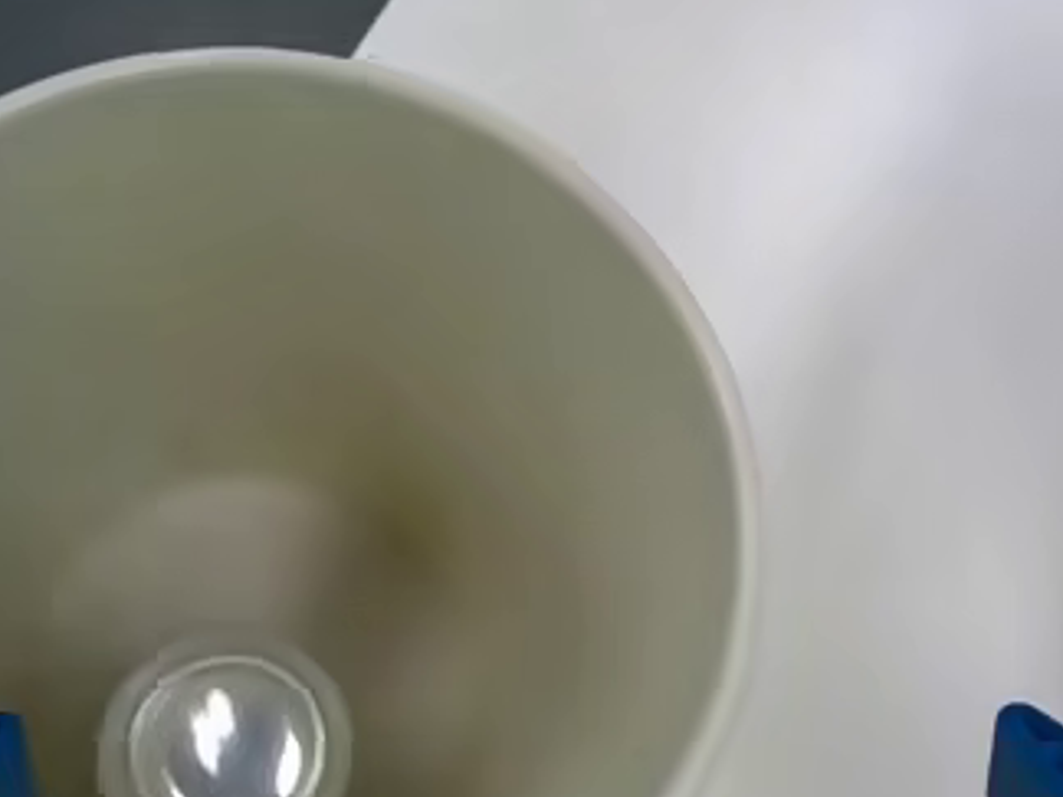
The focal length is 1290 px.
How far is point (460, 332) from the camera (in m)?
0.367
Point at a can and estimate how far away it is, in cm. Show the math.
Pixel: (241, 762)
Edge pixels: (96, 764), (349, 764)
Span in pixels = 349 - 96 = 253 px
True span ≈ 7.7 cm
Distance from the camera = focal length · true span / span in pixels = 1290 · 7.7 / 253 = 39.3 cm
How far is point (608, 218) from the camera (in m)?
0.306
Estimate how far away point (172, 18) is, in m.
1.445
